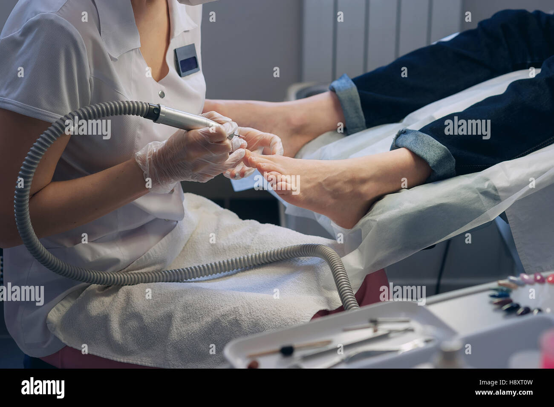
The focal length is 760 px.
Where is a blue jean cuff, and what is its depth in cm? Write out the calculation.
Position in the image: (427, 153)
Opposite edges: (398, 131), (455, 174)
Size in the image = √((455 − 398)² + (174 − 131)²) = 71 px
Actual size ≈ 12.5 cm
Depth = focal length × actual size / size in the image = 760 × 12.5 / 71 = 133.8 cm
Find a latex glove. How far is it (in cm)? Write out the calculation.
Position in the image: (191, 155)
Opposite edges: (144, 171), (238, 138)
Size in the image = √((238 − 144)² + (171 − 138)²) = 100 px
Actual size ≈ 14.8 cm
Depth = focal length × actual size / size in the image = 760 × 14.8 / 100 = 112.5 cm
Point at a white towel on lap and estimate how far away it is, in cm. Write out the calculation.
Position in the image: (203, 302)
Opposite edges: (56, 336), (342, 253)
Size in the image = √((342 − 56)² + (336 − 253)²) = 298 px
Actual size ≈ 45.4 cm
Depth = focal length × actual size / size in the image = 760 × 45.4 / 298 = 115.8 cm
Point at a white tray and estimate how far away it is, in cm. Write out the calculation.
Position in the image: (337, 334)
Opposite edges: (223, 353), (440, 319)
Size in the image = √((440 − 223)² + (353 − 319)²) = 220 px
Actual size ≈ 25.2 cm
Depth = focal length × actual size / size in the image = 760 × 25.2 / 220 = 87.1 cm
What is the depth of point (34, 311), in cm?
119.2
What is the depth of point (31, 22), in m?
1.058
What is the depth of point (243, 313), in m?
1.134
